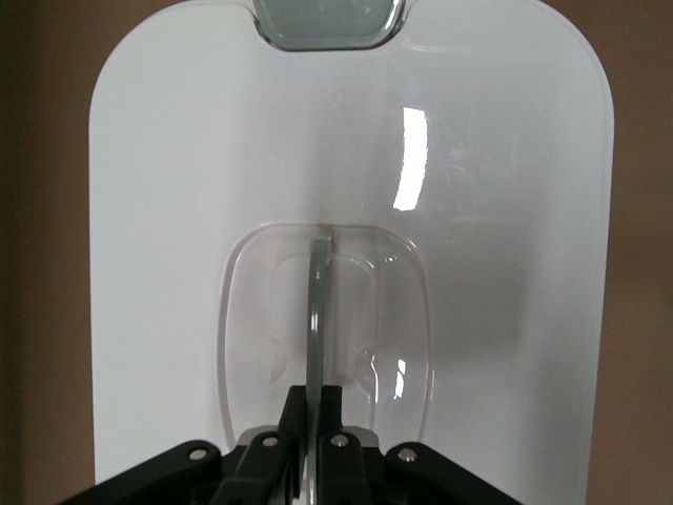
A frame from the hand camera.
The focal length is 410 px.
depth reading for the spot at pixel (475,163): 7.4 in
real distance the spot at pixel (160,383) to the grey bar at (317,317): 3.7 in
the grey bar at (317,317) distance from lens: 7.0 in
